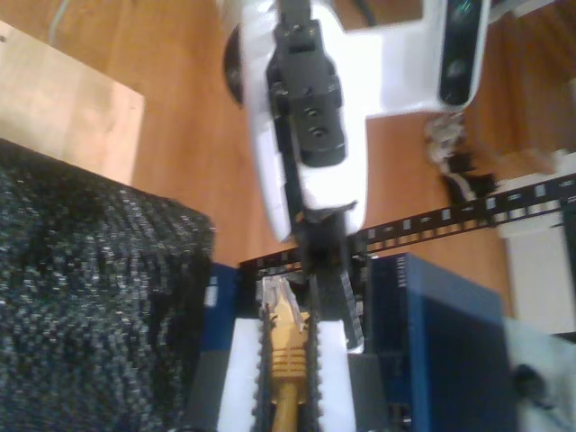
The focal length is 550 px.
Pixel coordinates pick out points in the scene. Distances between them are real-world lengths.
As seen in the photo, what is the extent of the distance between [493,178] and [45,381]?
2992 mm

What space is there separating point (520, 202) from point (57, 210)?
41.8 cm

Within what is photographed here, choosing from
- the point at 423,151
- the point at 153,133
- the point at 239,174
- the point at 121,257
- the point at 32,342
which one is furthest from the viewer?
the point at 423,151

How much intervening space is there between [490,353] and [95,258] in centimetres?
44.2

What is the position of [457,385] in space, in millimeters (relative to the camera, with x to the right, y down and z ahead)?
(166, 175, 563)

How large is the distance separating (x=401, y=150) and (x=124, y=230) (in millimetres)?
2264

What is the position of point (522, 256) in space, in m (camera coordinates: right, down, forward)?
(1.283, 0.240, 3.110)

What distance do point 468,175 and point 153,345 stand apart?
2.745 meters

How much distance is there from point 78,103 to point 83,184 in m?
0.175

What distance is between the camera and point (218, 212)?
182.8cm

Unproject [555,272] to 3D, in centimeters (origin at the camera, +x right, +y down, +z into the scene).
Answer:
(138.9, 30.8, 294.0)

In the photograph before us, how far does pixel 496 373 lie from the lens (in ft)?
2.057

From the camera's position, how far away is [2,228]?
0.479m

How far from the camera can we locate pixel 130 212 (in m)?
0.571

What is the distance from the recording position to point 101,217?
54.7cm

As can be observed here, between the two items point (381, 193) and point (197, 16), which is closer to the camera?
point (197, 16)

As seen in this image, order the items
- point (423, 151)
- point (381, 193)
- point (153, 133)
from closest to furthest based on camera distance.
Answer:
1. point (153, 133)
2. point (381, 193)
3. point (423, 151)

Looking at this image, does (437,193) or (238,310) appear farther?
(437,193)

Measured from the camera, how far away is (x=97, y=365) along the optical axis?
1.709 ft

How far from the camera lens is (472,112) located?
9.556 ft

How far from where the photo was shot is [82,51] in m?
1.587

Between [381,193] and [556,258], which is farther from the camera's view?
[556,258]

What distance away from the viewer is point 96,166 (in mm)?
665
